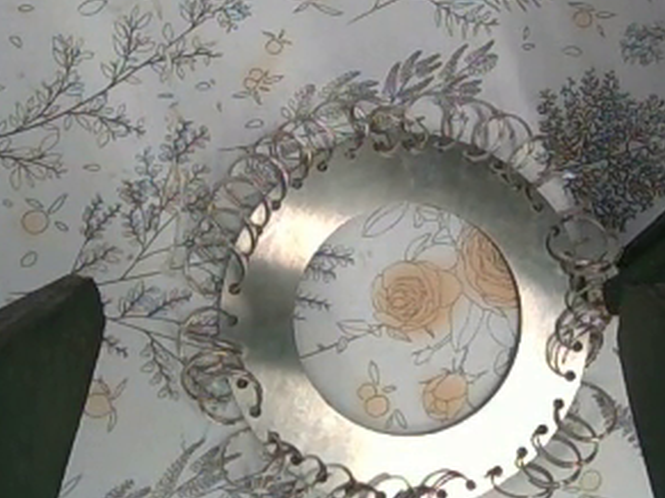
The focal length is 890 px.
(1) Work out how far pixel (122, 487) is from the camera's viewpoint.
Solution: 32.5 centimeters
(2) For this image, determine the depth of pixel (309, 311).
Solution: 33.2 centimeters
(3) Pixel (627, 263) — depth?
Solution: 31.1 centimeters
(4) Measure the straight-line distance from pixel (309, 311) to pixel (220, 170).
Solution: 6.2 centimeters
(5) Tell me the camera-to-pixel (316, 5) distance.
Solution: 33.6 centimeters
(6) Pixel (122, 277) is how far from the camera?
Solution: 32.7 centimeters
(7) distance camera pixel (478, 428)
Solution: 33.6 centimeters
